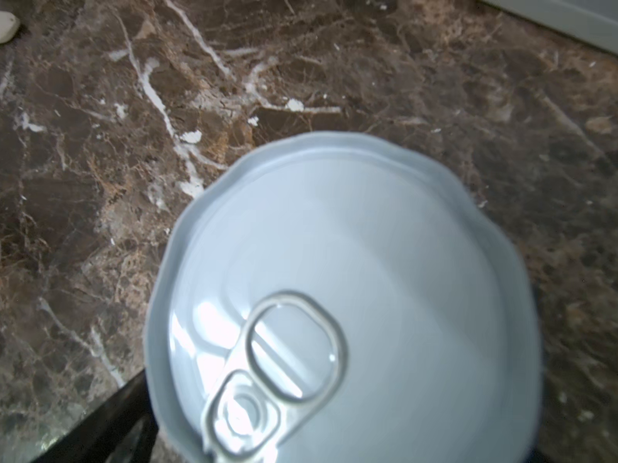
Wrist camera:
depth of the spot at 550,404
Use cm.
9.6
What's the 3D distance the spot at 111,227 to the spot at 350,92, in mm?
142
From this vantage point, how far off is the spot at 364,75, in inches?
5.3
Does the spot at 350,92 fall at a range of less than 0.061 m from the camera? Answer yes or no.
no
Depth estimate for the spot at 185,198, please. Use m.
0.130
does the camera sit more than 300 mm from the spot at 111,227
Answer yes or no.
no
